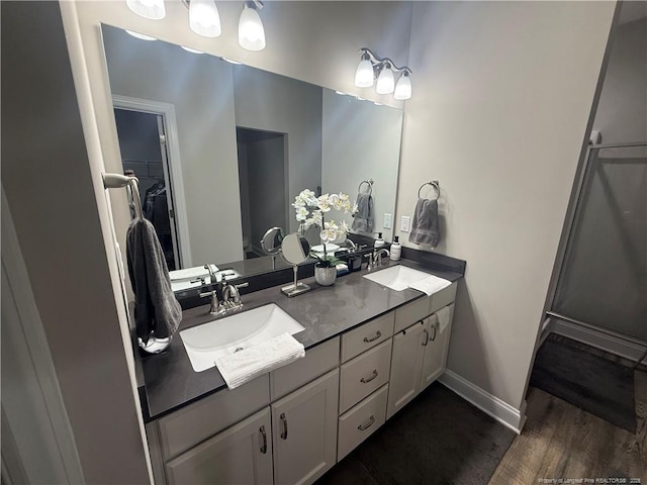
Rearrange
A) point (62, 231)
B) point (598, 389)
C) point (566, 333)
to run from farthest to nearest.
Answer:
point (566, 333) → point (598, 389) → point (62, 231)

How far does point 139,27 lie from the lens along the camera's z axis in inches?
38.4

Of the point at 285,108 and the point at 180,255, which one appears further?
the point at 285,108

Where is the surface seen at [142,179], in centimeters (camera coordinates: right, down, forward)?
(-74, -26, 109)

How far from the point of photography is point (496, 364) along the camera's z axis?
1711 mm

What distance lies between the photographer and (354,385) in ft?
4.17

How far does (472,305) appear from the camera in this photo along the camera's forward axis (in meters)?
1.78

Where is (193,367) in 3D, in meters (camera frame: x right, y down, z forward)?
(-0.46, 0.44, 0.94)

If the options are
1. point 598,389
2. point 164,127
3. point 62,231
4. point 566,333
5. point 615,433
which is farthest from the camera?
point 566,333

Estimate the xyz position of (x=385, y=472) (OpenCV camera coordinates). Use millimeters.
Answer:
(320, 1182, 1371)

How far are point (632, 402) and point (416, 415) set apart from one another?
155 centimetres

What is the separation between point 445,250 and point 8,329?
6.42ft

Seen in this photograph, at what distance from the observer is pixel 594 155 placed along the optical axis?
2309mm

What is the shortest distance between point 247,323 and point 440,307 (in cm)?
119

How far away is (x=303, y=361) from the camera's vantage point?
40.6 inches

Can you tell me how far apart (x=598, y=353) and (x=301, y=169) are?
120 inches

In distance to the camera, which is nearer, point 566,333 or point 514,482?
point 514,482

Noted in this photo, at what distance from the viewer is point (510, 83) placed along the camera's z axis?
144 cm

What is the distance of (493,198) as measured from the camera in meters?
1.57

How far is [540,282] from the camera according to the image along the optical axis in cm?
146

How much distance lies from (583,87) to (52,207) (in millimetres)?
1897

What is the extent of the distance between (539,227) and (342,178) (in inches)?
45.5

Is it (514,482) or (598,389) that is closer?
(514,482)
